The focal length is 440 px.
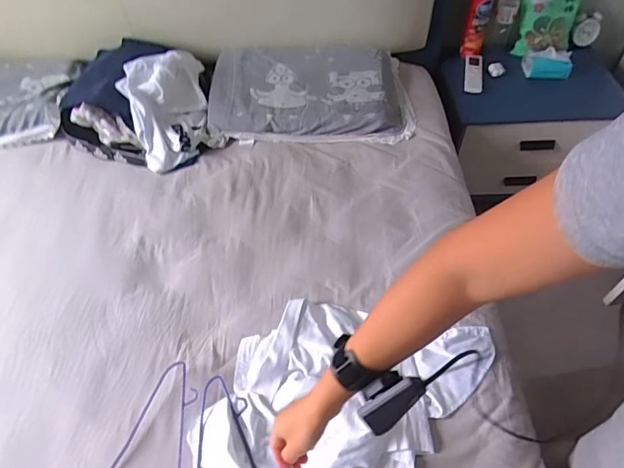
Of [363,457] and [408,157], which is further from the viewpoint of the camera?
[408,157]

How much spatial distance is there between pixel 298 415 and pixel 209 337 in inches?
15.79

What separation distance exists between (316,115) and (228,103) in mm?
245

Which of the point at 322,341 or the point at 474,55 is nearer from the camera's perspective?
the point at 322,341

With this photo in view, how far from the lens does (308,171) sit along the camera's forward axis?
3.675ft

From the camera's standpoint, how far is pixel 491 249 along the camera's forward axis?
1.052ft

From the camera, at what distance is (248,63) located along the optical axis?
4.189 ft

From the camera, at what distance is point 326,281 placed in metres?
0.917

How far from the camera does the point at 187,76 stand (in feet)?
4.010

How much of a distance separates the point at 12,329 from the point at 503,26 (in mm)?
1453

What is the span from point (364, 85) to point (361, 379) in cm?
95.1

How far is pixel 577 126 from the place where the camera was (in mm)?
1294

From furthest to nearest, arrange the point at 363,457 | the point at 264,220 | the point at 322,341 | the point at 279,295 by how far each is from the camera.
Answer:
the point at 264,220 → the point at 279,295 → the point at 322,341 → the point at 363,457

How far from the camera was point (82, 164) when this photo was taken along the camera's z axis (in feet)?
3.721

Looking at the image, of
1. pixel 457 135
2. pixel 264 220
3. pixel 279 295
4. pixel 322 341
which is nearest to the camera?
pixel 322 341

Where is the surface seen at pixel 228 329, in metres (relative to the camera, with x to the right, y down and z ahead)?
(-0.163, 0.186, 0.858)

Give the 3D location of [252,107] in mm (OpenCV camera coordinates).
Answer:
(-162, -344, 1193)

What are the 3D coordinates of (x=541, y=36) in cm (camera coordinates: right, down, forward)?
(67.6, -58.2, 129.0)

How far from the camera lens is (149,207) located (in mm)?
1052

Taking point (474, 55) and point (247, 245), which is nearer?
point (247, 245)

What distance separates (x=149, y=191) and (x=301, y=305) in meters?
0.512

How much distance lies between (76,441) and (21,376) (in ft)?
0.567

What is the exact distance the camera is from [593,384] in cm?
143.7
